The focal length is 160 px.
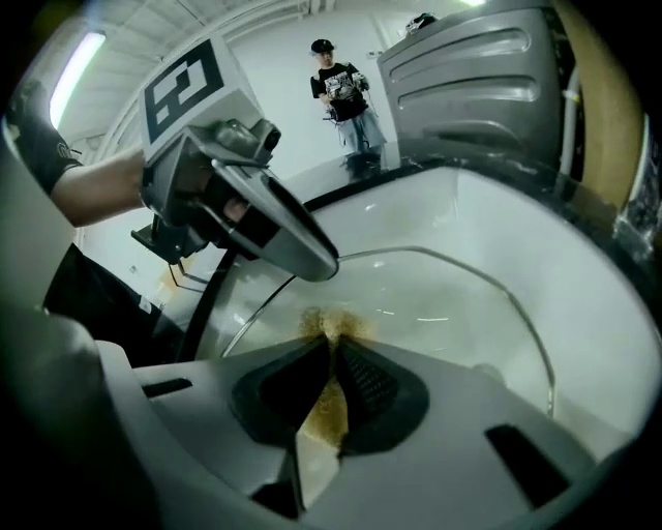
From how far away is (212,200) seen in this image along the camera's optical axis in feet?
0.260

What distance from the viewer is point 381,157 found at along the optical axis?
233 millimetres

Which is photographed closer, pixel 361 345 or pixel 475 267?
pixel 361 345

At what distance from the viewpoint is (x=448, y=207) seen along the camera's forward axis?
18.3 cm

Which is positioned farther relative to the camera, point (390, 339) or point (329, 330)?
point (390, 339)

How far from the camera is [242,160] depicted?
0.268 ft

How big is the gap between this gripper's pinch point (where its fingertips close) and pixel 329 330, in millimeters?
7

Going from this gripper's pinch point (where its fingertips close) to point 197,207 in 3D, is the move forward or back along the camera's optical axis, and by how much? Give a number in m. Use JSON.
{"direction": "back", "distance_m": 0.022}

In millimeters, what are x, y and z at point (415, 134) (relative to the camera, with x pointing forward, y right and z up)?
(390, 265, 414)

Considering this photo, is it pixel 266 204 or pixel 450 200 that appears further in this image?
pixel 450 200

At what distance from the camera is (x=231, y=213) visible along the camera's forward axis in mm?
83

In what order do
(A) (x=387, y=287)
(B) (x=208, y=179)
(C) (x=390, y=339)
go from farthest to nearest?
(A) (x=387, y=287), (C) (x=390, y=339), (B) (x=208, y=179)

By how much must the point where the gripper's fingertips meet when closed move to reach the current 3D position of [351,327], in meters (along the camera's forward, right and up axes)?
(0.008, 0.021, 0.003)

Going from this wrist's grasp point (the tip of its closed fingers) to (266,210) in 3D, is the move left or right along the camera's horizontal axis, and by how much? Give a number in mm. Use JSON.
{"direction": "left", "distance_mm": 31}

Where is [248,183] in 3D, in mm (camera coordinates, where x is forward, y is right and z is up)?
(76, -47, 44)

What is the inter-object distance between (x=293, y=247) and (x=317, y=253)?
0.056 feet

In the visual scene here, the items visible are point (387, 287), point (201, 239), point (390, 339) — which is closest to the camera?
point (201, 239)

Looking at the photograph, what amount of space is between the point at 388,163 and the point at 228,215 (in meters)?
0.212

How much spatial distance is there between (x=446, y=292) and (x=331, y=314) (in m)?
0.157

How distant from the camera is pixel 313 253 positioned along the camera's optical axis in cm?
10.7

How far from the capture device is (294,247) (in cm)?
10.1

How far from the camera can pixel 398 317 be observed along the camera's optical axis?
17.1 centimetres

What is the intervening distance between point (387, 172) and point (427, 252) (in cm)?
11.5

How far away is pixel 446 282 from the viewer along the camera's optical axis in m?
0.180

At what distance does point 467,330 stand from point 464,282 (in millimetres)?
64

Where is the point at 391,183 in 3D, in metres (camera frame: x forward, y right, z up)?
(0.174, 0.071, 0.096)

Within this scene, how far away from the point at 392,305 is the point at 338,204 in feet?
0.453
